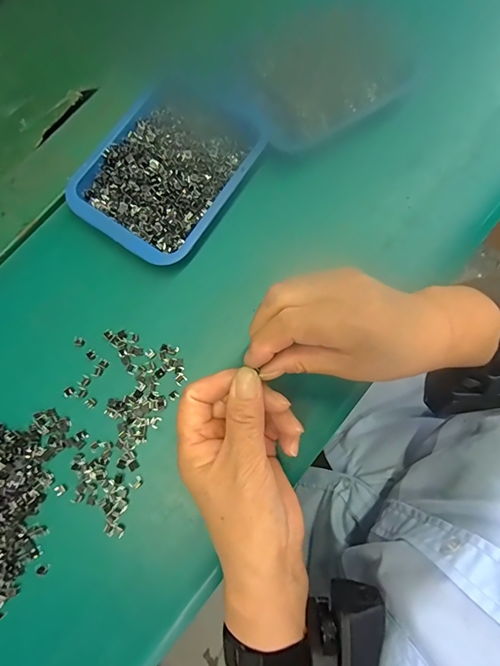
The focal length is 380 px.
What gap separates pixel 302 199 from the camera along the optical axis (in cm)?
34.1

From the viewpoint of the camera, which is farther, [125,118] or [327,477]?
[327,477]

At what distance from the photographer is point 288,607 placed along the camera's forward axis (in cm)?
22.1

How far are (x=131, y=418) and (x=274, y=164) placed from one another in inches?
9.62

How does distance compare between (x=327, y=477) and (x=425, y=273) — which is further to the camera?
(x=327, y=477)

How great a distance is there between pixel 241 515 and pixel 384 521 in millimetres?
147

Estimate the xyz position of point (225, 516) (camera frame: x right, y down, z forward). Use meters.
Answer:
(-0.014, 0.101, 0.211)

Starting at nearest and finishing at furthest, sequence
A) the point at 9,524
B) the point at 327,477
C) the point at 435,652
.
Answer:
the point at 435,652 → the point at 9,524 → the point at 327,477

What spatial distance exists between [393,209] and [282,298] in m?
0.189

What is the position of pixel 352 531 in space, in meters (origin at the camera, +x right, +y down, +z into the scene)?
(0.096, 0.186, 0.360)

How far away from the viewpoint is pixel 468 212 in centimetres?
32.4

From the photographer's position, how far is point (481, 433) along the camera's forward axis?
0.893ft

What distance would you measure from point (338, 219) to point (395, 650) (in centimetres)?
30.3

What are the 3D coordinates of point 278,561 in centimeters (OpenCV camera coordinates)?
(1.6, 12.8, 21.5)

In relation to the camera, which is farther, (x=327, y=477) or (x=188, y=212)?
(x=327, y=477)

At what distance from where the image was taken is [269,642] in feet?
0.701

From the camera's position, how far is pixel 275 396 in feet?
0.787

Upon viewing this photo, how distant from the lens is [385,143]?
346 millimetres

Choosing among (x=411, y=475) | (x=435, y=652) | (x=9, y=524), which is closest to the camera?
(x=435, y=652)

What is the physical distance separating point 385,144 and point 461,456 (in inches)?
10.64

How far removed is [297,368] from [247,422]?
4.3 cm

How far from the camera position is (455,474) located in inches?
10.51

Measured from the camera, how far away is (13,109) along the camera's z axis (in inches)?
14.08
